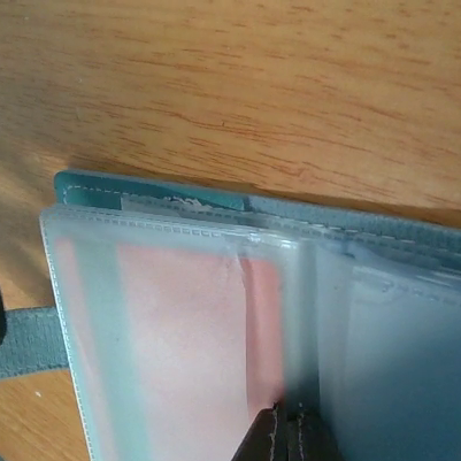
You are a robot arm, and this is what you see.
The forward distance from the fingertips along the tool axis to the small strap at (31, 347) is 33 mm.
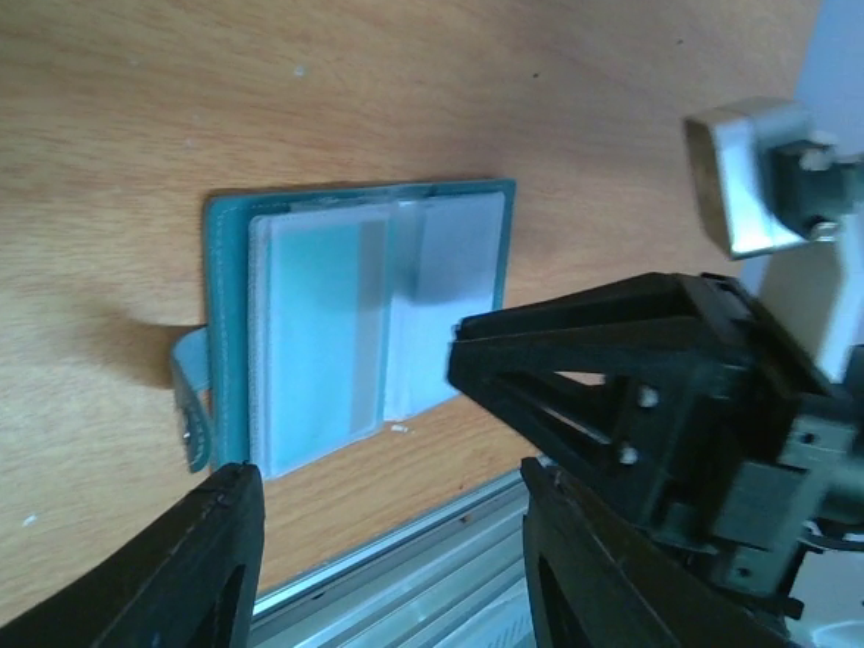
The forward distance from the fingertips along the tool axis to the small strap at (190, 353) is 79 mm.
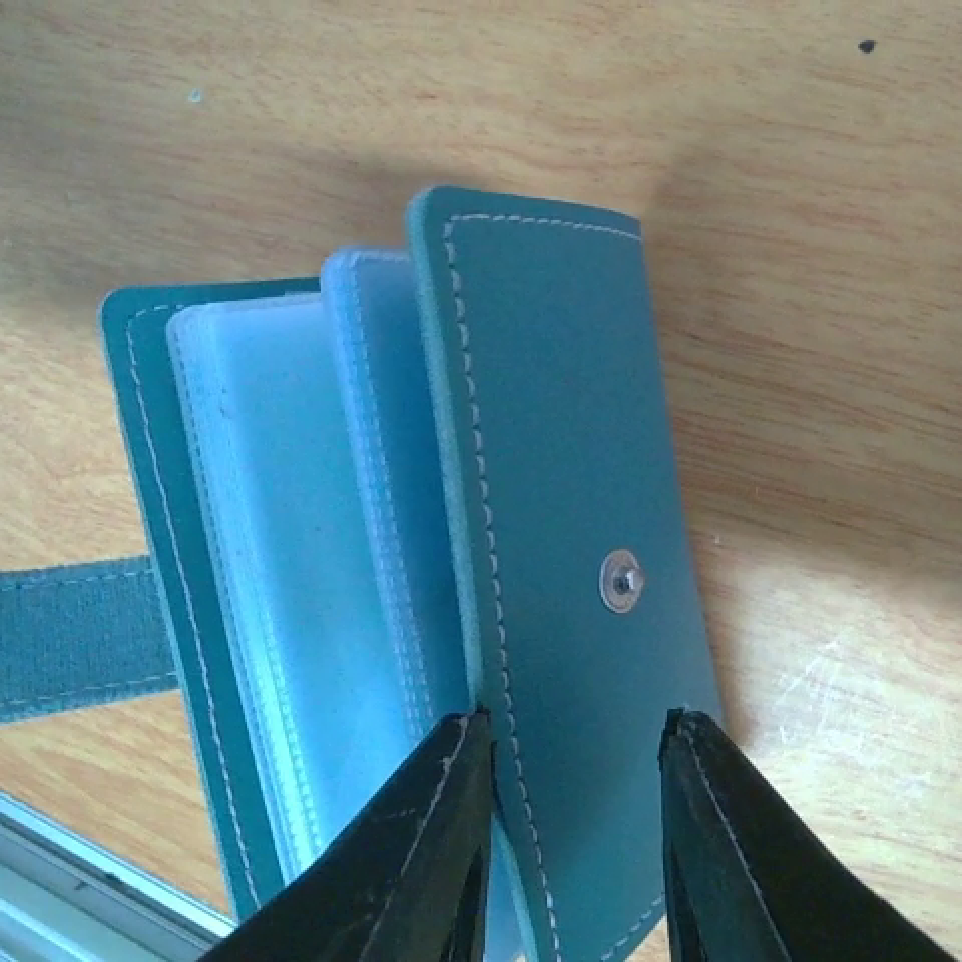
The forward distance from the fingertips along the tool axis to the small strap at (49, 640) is 20 mm.
